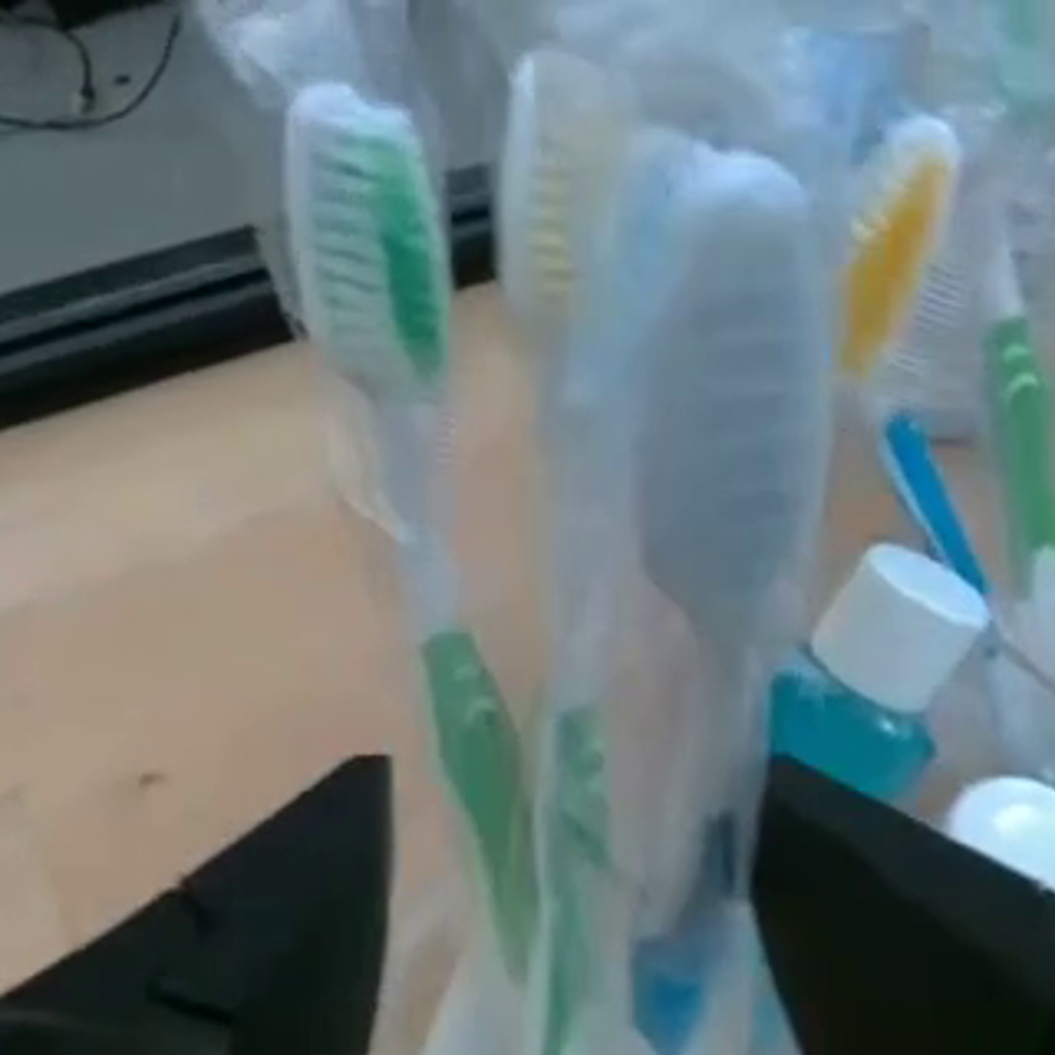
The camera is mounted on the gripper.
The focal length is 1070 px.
Prompt: What does the white cap at (904, 614) measure across in centimetres?
Response: 2.1

Prompt: Camera distance of the toothbrush at (370, 219) in centimetres?
Response: 10.5

Prompt: The white cap at (904, 614) is how far from the camera in centimetres?
Response: 17.4

